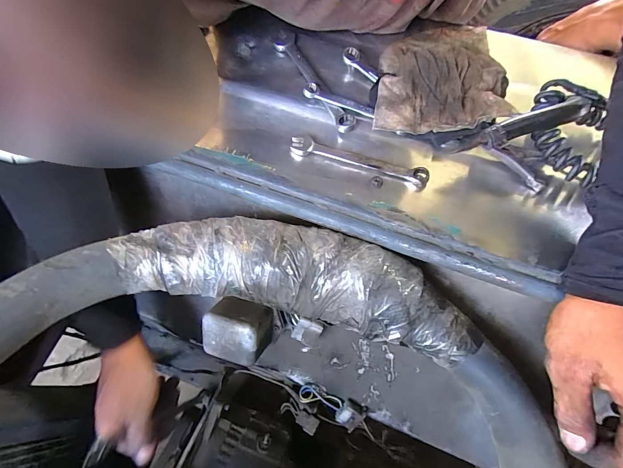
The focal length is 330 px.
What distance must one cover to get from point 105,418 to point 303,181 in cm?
31.5

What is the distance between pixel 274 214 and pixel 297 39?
22.3cm

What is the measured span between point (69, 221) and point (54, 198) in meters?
0.03

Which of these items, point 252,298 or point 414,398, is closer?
point 252,298

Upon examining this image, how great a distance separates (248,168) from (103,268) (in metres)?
0.16

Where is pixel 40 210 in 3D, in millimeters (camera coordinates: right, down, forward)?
(-251, -22, 308)

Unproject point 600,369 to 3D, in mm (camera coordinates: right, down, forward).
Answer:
(196, 92, 225)

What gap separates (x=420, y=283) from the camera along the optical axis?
0.994ft

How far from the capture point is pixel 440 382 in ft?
1.20

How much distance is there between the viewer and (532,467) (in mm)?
268

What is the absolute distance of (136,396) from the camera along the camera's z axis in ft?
1.14

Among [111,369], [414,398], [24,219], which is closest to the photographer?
[24,219]

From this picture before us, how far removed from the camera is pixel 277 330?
38.1 cm

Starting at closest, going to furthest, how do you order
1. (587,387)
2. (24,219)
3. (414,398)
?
(587,387), (24,219), (414,398)

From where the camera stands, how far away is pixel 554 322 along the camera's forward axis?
0.26 m

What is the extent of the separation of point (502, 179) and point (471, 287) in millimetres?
118

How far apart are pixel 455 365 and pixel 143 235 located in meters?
0.31

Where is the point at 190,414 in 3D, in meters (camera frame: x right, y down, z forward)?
(-0.166, 0.247, 0.456)

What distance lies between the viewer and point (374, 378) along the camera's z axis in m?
0.40

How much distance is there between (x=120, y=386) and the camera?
1.131 feet

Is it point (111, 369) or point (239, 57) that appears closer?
point (111, 369)

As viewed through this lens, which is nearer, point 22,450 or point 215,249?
point 215,249

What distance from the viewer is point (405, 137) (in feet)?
1.21
